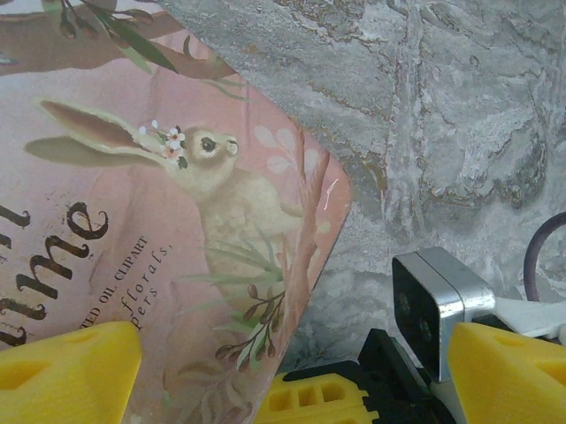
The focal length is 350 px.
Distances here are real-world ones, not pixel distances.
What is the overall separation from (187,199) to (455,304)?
0.10m

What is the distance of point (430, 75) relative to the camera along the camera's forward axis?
297 millimetres

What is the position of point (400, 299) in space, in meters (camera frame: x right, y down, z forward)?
(0.051, 0.039, 0.158)

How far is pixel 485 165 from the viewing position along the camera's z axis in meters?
0.33

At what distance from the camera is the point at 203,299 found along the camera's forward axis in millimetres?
107

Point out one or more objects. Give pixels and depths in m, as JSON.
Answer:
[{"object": "pink pictured box", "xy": [178, 222], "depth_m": 0.105}, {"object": "silver-and-black block", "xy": [433, 301], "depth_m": 0.126}]

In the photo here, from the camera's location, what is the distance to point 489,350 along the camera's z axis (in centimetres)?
7.5

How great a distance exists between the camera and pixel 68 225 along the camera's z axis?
0.297 ft

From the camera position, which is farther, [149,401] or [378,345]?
[378,345]

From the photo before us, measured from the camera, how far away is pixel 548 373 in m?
0.07

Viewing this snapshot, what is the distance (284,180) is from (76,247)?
0.221ft

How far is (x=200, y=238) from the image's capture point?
0.353 feet

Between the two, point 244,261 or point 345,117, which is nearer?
point 244,261

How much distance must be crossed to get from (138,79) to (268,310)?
0.08 m

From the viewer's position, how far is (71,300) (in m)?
0.09

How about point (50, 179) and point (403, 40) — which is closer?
point (50, 179)

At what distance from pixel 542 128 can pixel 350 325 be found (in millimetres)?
333

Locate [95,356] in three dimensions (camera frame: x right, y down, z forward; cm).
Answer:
(-4.2, 3.1, 7.5)
